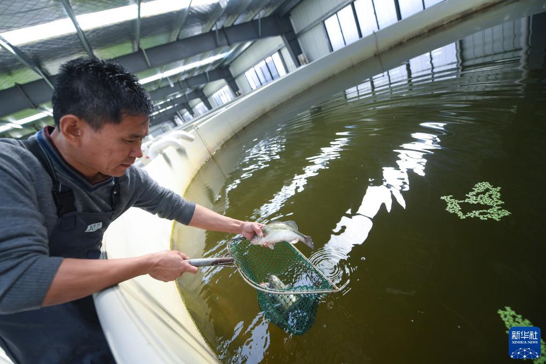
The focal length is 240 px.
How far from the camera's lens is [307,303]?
1.67 metres

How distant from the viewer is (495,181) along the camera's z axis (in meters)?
2.19

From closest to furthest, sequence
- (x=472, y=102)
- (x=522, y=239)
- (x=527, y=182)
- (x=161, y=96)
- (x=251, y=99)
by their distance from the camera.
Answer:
(x=522, y=239) → (x=527, y=182) → (x=472, y=102) → (x=251, y=99) → (x=161, y=96)

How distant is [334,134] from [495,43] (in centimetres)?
474

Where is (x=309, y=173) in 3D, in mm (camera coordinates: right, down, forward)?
(580, -141, 3875)

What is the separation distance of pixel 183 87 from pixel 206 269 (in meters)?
19.2

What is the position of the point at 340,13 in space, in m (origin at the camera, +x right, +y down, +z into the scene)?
(3.74, -9.29, 13.38)

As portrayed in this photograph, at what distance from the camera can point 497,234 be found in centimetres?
182

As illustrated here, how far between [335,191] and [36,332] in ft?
9.33

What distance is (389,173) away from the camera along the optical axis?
298 cm

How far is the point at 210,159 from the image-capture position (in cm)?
746

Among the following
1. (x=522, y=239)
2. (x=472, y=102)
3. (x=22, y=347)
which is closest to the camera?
(x=22, y=347)

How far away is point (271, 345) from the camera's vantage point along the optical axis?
1804 millimetres

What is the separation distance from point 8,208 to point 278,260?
1900 millimetres

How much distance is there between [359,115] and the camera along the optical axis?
5164 millimetres

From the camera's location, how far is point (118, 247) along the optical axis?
203 cm

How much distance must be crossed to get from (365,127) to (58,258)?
4487 millimetres

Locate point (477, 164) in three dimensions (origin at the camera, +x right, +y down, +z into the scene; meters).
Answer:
(2.08, -0.18, 2.47)

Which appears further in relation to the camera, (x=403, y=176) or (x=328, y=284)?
(x=403, y=176)

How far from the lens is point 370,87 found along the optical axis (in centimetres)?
676

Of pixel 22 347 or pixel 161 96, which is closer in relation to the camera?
pixel 22 347

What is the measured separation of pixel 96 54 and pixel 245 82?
14558 mm

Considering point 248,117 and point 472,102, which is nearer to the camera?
point 472,102
